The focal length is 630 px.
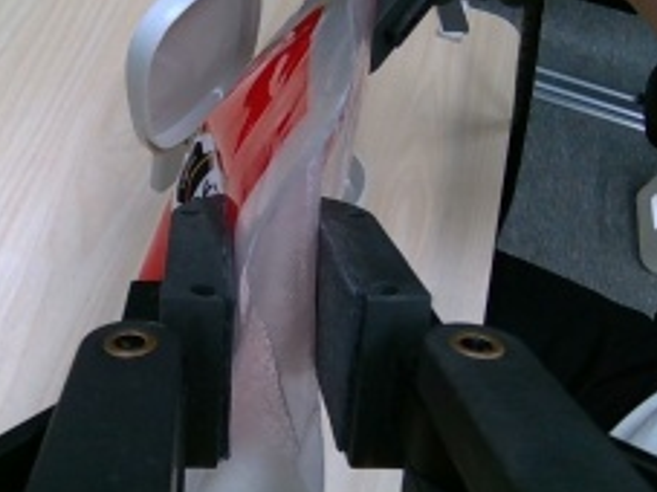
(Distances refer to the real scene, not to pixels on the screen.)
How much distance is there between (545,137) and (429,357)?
4.365 ft

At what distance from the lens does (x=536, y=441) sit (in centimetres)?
6.4

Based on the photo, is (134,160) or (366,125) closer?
(134,160)

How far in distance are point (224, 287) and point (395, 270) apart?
2.4 centimetres

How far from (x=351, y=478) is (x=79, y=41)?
343 mm

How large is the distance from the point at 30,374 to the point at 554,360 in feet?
1.15

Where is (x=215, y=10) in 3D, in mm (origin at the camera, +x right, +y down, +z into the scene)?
(-46, -96, 253)

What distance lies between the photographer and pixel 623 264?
1226 millimetres

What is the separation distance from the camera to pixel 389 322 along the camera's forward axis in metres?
0.09

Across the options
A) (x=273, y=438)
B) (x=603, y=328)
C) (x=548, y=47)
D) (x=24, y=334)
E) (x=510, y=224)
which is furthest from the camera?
(x=548, y=47)

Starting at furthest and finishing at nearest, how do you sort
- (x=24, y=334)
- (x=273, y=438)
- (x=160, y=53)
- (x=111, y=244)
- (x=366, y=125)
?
(x=366, y=125), (x=111, y=244), (x=24, y=334), (x=160, y=53), (x=273, y=438)

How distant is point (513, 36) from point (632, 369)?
10.31 inches

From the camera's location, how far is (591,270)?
3.948 ft

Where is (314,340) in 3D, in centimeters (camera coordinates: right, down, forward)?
(-0.3, 1.6, 10.5)

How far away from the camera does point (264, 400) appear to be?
0.10 m

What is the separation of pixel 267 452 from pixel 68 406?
4.9 cm

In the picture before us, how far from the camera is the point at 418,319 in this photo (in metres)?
0.09

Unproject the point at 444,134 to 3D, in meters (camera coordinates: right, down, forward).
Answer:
(0.079, -0.078, 0.460)

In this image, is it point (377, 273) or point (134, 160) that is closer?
point (377, 273)

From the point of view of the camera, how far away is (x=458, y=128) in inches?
18.33

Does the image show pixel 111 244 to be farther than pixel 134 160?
No

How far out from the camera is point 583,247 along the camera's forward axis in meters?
1.22

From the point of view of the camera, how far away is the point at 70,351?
13.14 inches
